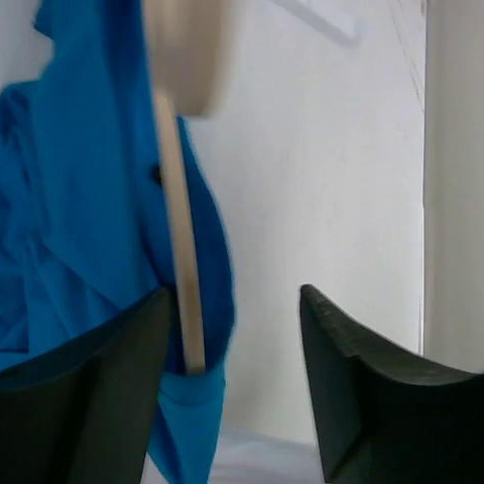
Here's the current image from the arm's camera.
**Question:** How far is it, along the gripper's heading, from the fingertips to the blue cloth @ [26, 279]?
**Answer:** Around 8.2 centimetres

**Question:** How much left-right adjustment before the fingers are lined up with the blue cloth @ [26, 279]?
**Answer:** 15.3 centimetres left

